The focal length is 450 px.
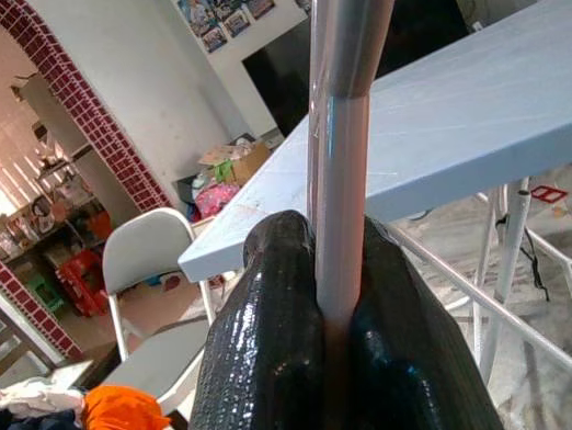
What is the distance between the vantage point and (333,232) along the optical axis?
61 millimetres

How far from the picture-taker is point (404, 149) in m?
0.570

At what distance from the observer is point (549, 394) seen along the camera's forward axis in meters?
0.993

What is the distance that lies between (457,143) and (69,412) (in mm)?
734

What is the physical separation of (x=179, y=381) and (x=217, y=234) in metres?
0.499

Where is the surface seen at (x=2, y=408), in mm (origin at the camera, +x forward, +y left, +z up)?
(713, 456, -312)

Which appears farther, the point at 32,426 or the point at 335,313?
the point at 32,426

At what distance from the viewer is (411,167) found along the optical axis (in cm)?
50.7

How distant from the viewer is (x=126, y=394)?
32.74 inches

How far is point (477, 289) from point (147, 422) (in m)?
0.643

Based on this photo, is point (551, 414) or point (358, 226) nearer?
point (358, 226)

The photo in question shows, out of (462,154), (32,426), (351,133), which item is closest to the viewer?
(351,133)

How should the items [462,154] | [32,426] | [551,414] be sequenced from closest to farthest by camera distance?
[462,154] → [32,426] → [551,414]

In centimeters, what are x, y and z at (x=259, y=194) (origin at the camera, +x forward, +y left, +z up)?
(80.5, 4.8, 3.6)

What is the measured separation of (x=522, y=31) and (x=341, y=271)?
93.0 centimetres

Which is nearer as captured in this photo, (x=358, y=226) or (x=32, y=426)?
(x=358, y=226)

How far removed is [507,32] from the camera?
859 millimetres

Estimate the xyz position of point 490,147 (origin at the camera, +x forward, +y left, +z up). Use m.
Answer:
(0.444, -0.206, 0.068)

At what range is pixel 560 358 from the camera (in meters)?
0.763

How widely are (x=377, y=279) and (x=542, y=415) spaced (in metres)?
1.135

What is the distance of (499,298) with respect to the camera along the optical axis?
778 millimetres

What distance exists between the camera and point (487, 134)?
0.474m

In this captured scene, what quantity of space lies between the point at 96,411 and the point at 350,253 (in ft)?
2.759
